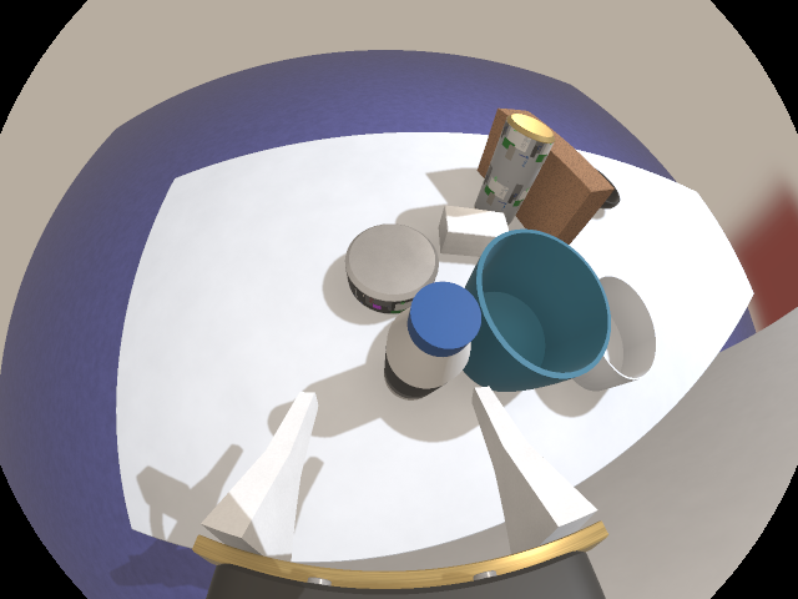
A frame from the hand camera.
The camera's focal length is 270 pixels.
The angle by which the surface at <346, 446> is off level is 0°.
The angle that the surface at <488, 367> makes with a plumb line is 3°.
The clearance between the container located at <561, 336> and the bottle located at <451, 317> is 1.4 cm.
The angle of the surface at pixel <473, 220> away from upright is 90°.
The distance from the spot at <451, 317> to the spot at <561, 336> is 17.4 cm.
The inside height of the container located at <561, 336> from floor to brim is 8.8 cm.
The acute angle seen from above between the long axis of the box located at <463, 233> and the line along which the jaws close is 3°.
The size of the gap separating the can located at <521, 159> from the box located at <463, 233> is 1.0 cm.
